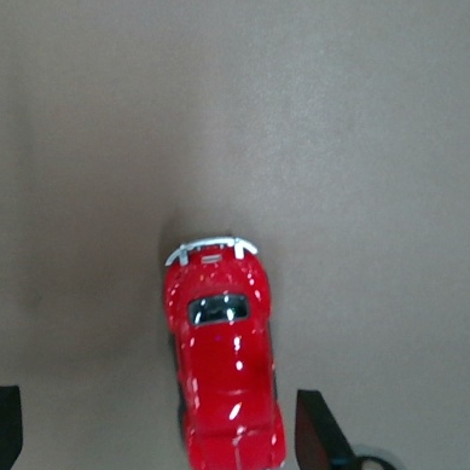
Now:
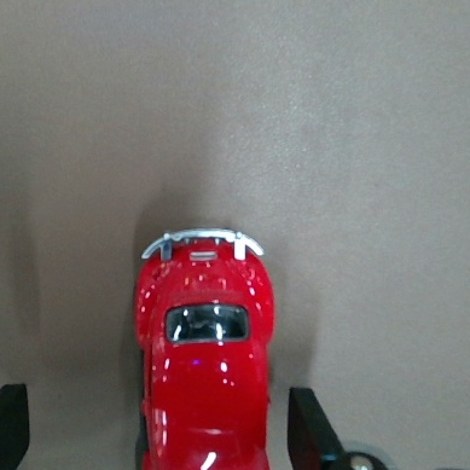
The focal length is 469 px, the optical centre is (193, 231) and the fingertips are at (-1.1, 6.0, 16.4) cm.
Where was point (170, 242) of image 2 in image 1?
[186, 250]
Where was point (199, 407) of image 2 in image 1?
[220, 372]
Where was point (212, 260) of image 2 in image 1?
[218, 261]
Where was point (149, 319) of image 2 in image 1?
[176, 310]
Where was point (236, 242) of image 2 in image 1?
[235, 245]
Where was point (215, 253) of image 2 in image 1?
[221, 255]
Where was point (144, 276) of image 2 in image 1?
[169, 278]
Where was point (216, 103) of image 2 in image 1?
[209, 139]
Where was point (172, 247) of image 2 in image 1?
[187, 254]
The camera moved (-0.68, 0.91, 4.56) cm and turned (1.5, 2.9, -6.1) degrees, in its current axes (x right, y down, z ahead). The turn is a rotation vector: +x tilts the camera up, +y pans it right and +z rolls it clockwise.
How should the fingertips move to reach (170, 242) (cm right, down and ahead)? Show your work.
Match in image 1: (186, 250)
Lens distortion: small, but the shift is too small to rely on once the turn is undone
Depth by eye ≈ 15.1 cm
Right of the camera = (x - centre x) · depth / focal length = (170 - 193) · 15.1 / 469 = -0.7 cm
Down from the camera = (y - centre y) · depth / focal length = (242 - 231) · 15.1 / 469 = 0.4 cm
From the fingertips = (right, down, depth) - fingertips = (-0.7, 0.4, 15.1) - (-1.1, 6.0, 16.4) = (0.4, -5.6, -1.3) cm
Between the fingers? no
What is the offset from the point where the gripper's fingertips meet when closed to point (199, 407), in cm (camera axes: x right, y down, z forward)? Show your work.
Match in image 1: (220, 372)
Lens distortion: small
Corrected for the turn = (220, 372) rotated by (-1.5, -2.9, 6.1) degrees = (181, 386)
Parallax in y = 386 - 407 = -21 px
Pixels from centre = 386 - 231 = 155 px
Depth = (focal length · move down - pixels from centre · move ahead) / parallax = (469 · 0.91 - 155 · 4.56) / (-21) = (426.79 - 706.8) / (-21) = -280.01 / (-21) = 13.3 cm
Right of the camera = (x - centre x) · depth / focal length = (199 - 193) · 13.3 / 469 = 0.2 cm
Down from the camera = (y - centre y) · depth / focal length = (407 - 231) · 13.3 / 469 = 5.0 cm
From the fingertips = (right, down, depth) - fingertips = (0.2, 5.0, 13.3) - (-1.1, 6.0, 16.4) = (1.3, -1.0, -3.1) cm
Between the fingers? maybe
